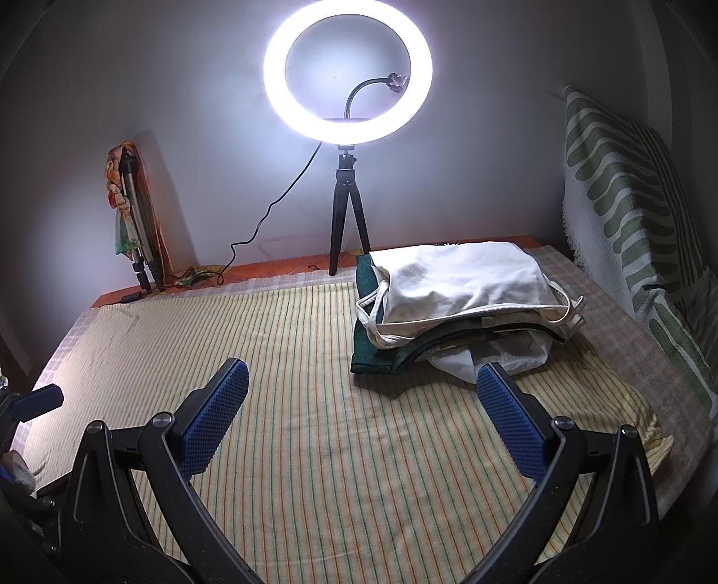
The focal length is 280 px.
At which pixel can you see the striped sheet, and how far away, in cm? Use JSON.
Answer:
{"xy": [314, 360], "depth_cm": 32.2}

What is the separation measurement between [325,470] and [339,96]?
1.735 ft

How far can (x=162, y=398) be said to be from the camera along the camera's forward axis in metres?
0.262

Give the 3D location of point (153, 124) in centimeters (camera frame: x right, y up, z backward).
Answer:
(-41.3, 32.0, -36.9)

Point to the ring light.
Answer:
[348, 79]

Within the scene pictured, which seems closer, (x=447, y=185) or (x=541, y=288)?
(x=541, y=288)

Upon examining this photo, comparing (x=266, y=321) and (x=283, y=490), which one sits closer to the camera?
(x=283, y=490)

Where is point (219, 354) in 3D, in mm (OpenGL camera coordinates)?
(-191, -97, -335)

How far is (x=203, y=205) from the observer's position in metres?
0.484

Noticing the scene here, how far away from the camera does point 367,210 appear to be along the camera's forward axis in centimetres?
54.2

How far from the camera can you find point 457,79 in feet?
1.333

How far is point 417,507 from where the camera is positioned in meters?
0.166

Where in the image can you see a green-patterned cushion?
(628,189)

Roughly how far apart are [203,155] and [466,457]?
0.610 meters

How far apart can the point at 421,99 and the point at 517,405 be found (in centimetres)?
43.1

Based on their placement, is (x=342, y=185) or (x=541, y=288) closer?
(x=541, y=288)

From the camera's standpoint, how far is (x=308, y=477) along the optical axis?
0.647 ft

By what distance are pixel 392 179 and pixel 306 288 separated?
268mm

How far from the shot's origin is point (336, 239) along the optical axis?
47.2 centimetres

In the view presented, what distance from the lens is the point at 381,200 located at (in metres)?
0.533
